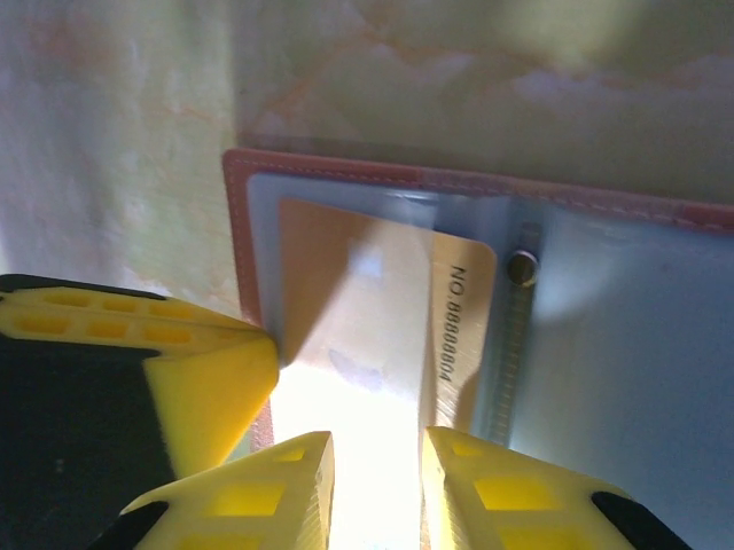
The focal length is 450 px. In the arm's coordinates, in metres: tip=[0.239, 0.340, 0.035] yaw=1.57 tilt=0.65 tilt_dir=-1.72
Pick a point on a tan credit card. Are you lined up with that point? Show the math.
Tan credit card: pixel (368, 325)
Going straight down, the gripper lands at: (419, 410)
Error right in the image ≈ -0.014 m
Error up in the image ≈ 0.019 m
Image right, in the arm's axes = (cos(yaw), sin(yaw)) = (cos(1.57), sin(1.57)) = (0.001, 1.000)
Image up, in the arm's axes = (-sin(yaw), cos(yaw)) = (-1.000, 0.001)
Move = error right × image right + error up × image up = -0.014 × (0.001, 1.000) + 0.019 × (-1.000, 0.001) = (-0.019, -0.014) m
Goal = tip + move = (0.239, 0.340) + (-0.019, -0.014) = (0.220, 0.326) m
Distance to move = √((-0.019)² + (-0.014)²) = 0.024 m
Lined up (within 0.02 m)? 0.024 ≥ 0.02, so no
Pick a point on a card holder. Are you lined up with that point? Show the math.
Card holder: pixel (608, 372)
Going straight down, the gripper lands at: (419, 410)
Error right in the image ≈ 0.037 m
Error up in the image ≈ 0.020 m
Image right, in the arm's axes = (cos(yaw), sin(yaw)) = (cos(1.57), sin(1.57)) = (0.001, 1.000)
Image up, in the arm's axes = (-sin(yaw), cos(yaw)) = (-1.000, 0.001)
Move = error right × image right + error up × image up = 0.037 × (0.001, 1.000) + 0.020 × (-1.000, 0.001) = (-0.020, 0.037) m
Goal = tip + move = (0.239, 0.340) + (-0.020, 0.037) = (0.219, 0.377) m
Distance to move = √((-0.020)² + 0.037²) = 0.042 m
Lined up (within 0.02 m)? 0.042 ≥ 0.02, so no
